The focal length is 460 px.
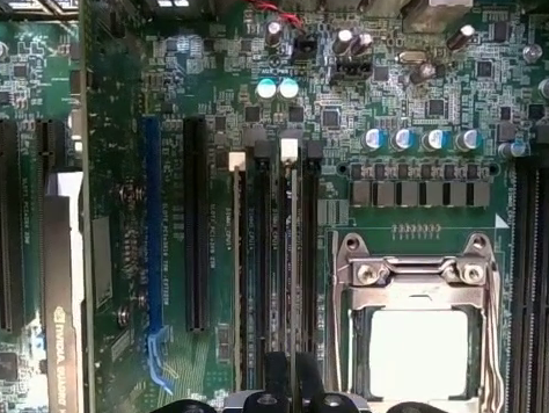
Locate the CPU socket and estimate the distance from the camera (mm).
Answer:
(417,343), 196 mm

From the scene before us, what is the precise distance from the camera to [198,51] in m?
0.196

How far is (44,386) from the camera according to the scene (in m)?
0.195

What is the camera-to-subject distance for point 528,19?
0.203 metres

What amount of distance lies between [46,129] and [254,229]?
0.095 meters

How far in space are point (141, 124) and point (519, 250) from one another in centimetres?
17.0

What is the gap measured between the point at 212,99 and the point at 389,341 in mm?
129

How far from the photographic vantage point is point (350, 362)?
0.197 metres

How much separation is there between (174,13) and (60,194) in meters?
0.100

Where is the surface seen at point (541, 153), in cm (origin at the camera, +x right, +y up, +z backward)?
(10.9, 2.1, -19.1)

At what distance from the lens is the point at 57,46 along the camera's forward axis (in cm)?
19.2

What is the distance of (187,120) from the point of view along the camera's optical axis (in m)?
0.192

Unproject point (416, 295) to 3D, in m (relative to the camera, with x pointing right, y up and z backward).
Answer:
(0.061, -0.038, -0.197)

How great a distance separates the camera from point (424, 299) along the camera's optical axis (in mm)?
197

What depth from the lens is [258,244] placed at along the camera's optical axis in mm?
195

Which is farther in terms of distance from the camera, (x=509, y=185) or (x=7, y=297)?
(x=509, y=185)
